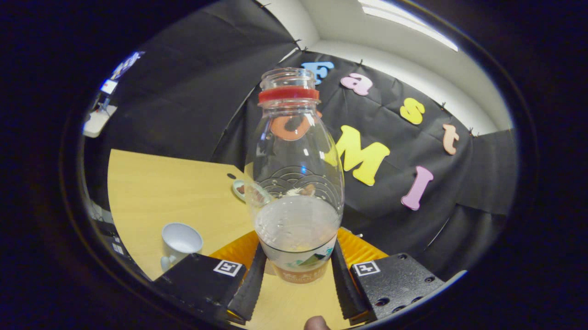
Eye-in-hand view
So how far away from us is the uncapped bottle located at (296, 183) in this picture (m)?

Around 0.076 meters

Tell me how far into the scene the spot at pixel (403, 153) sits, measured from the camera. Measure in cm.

Around 74.7 centimeters

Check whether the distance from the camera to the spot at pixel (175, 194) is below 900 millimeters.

Yes

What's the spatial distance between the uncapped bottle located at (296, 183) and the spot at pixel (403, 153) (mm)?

Around 932 millimeters

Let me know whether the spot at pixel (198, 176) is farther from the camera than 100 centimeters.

No

